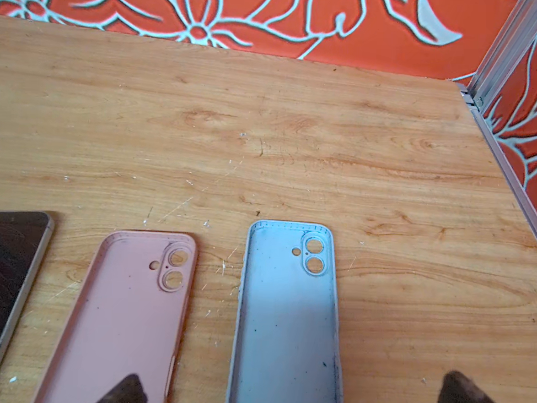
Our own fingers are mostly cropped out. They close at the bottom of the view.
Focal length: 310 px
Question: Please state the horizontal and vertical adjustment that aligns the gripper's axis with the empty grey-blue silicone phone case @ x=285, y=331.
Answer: left 0.003 meters; down 0.085 meters

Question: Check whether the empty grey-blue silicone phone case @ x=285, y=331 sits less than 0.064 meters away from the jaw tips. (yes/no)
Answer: no

